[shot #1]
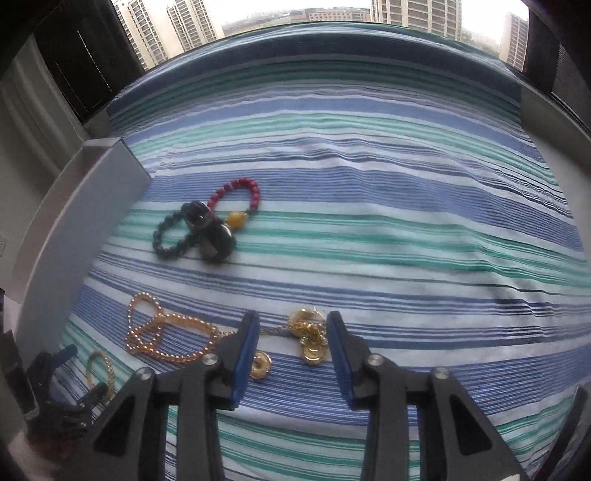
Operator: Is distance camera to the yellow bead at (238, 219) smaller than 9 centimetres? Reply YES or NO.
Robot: NO.
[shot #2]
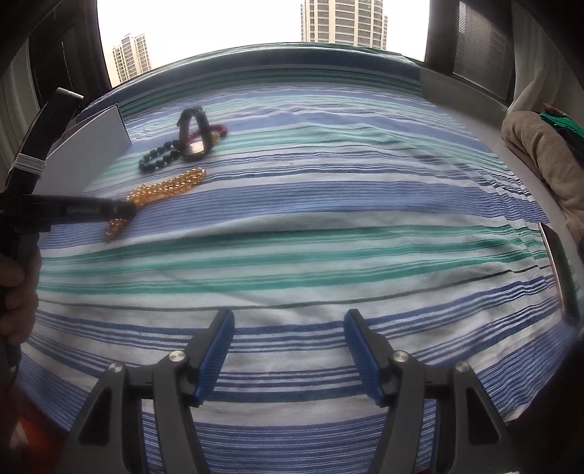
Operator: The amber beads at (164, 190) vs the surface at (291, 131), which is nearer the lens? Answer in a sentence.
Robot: In the comparison between the amber beads at (164, 190) and the surface at (291, 131), the closer to the camera is the amber beads at (164, 190).
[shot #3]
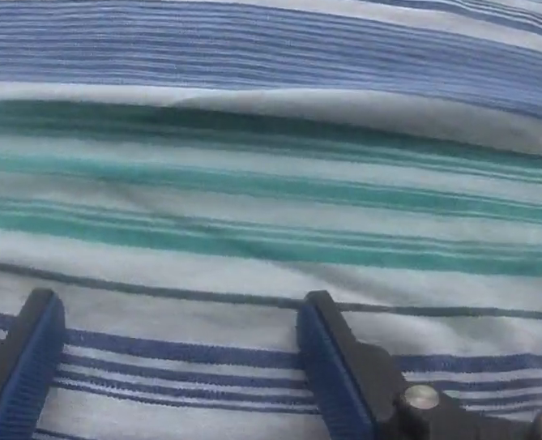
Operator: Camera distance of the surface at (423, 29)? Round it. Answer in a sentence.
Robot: From the viewpoint of this photo, the surface at (423, 29) is 19 centimetres away.
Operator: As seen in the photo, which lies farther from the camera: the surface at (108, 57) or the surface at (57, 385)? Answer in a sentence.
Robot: Seen from the camera, of the surface at (108, 57) and the surface at (57, 385) the further one is the surface at (108, 57).
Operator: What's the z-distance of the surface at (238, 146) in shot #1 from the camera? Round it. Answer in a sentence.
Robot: The depth of the surface at (238, 146) in shot #1 is 29 centimetres.
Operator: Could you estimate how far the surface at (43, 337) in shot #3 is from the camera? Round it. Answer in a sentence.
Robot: The depth of the surface at (43, 337) in shot #3 is 10 centimetres.
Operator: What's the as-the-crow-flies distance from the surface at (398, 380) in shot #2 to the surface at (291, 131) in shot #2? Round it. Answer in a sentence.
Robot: The actual distance between the surface at (398, 380) in shot #2 and the surface at (291, 131) in shot #2 is close to 30 centimetres.
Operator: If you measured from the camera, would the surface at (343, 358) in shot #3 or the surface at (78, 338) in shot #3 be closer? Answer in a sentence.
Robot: Between the surface at (343, 358) in shot #3 and the surface at (78, 338) in shot #3, the one more in the foreground is the surface at (343, 358) in shot #3.
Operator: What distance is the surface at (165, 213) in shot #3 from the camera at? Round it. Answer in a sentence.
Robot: The surface at (165, 213) in shot #3 is at a depth of 14 centimetres.
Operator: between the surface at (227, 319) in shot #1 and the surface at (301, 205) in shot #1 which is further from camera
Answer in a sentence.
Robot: Ranking the surface at (227, 319) in shot #1 and the surface at (301, 205) in shot #1 by depth, the farther comes out as the surface at (301, 205) in shot #1.
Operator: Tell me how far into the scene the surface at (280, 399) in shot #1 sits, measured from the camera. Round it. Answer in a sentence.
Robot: Judging by eye, the surface at (280, 399) in shot #1 is 15 centimetres from the camera.
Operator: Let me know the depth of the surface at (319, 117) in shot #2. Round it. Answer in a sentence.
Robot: The z-distance from the camera to the surface at (319, 117) in shot #2 is 31 centimetres.
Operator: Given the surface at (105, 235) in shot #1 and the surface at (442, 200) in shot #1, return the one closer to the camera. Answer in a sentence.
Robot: Of the surface at (105, 235) in shot #1 and the surface at (442, 200) in shot #1, the lower depth value goes to the surface at (442, 200) in shot #1.
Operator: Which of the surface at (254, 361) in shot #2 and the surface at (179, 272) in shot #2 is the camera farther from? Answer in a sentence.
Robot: When the surface at (254, 361) in shot #2 and the surface at (179, 272) in shot #2 are compared by camera distance, the farther is the surface at (179, 272) in shot #2.
